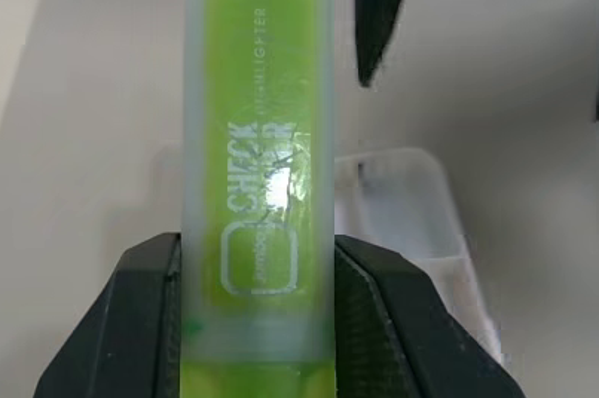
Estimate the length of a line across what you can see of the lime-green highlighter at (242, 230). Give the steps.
Real size ≈ 2.4 cm
Edges: (183, 230), (332, 230)
Size in the image = 332 - 183 = 149 px
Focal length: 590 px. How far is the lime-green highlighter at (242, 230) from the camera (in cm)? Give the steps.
Distance from the camera = focal length * real size / size in the image = 590 * 2.4 / 149 = 9.5 cm
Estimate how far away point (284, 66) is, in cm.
9.8
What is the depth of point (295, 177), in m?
0.095
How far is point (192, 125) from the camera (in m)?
0.098
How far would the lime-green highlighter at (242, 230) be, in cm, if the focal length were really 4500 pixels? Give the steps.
Distance from the camera = focal length * real size / size in the image = 4500 * 2.4 / 149 = 72.5 cm
